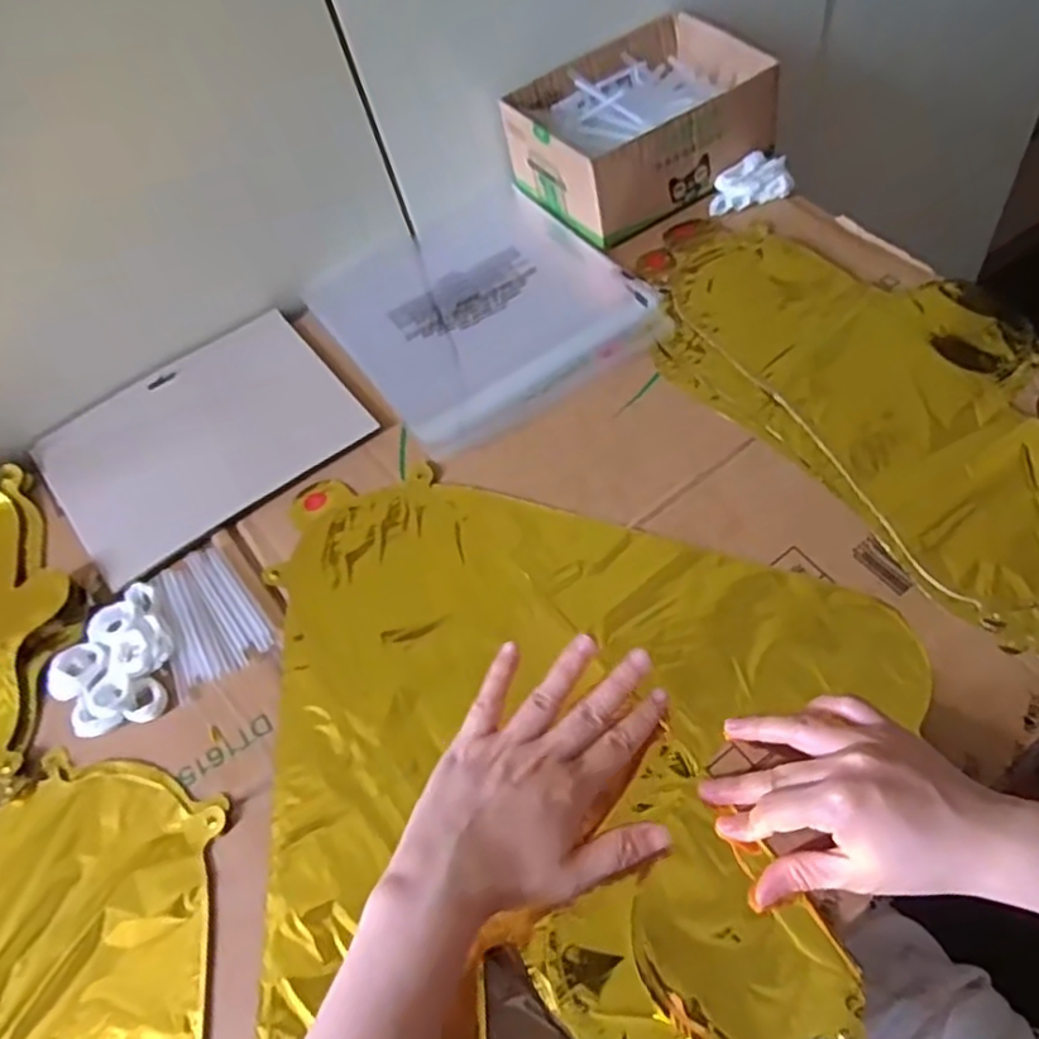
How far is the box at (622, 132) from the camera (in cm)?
63.5
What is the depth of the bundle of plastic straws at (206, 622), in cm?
46.9
